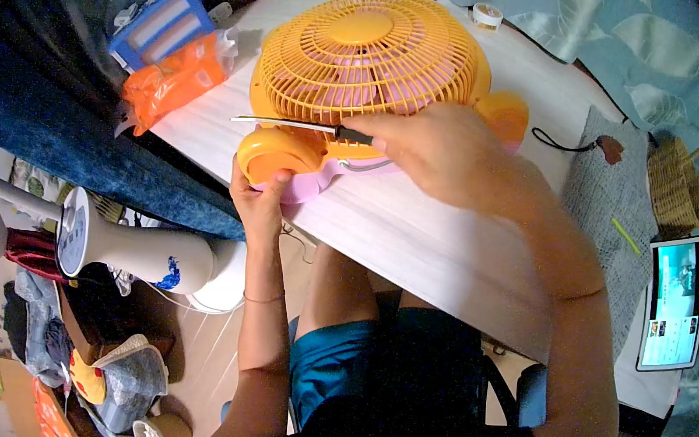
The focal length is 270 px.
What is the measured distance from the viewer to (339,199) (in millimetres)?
344

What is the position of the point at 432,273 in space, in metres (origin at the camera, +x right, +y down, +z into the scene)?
(0.098, 0.064, 0.301)

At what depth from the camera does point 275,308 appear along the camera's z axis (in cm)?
33.5

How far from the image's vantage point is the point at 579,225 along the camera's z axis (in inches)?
11.11

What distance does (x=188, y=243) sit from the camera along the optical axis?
3.019ft

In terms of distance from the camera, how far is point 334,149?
275 mm

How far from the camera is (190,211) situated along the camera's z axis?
2.426 feet

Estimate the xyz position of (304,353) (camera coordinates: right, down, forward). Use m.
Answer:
(-0.095, 0.286, 0.513)

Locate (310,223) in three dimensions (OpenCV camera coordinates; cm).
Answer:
(-4.9, 0.6, 33.5)

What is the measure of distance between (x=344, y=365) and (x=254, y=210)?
36.1 cm

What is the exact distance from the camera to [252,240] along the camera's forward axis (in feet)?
1.01

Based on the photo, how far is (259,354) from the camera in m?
0.33

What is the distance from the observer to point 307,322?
1.813 ft
